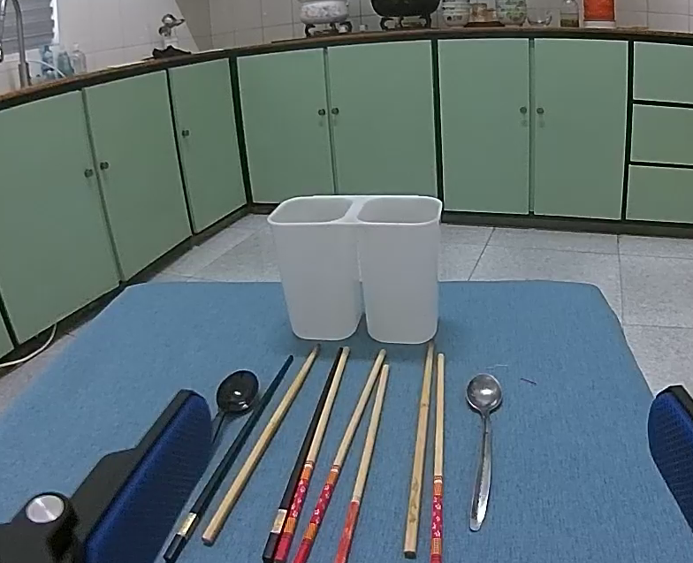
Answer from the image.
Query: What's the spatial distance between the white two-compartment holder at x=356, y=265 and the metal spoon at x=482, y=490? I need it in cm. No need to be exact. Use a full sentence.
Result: In the real scene, the white two-compartment holder at x=356, y=265 and the metal spoon at x=482, y=490 are separated by 22 centimetres, point to point.
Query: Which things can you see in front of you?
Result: I can see several chopsticks, two spoons and a white holder, with cabinets behind them.
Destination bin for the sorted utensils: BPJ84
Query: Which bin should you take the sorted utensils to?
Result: The sorted utensils should go to bin BPJ84.
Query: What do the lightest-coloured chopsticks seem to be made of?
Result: Wood or bamboo
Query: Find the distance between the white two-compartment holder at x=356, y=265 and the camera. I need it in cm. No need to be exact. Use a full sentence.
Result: The estimated depth of the white two-compartment holder at x=356, y=265 from the camera is 48 centimetres.
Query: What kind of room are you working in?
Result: It looks like a kitchen.
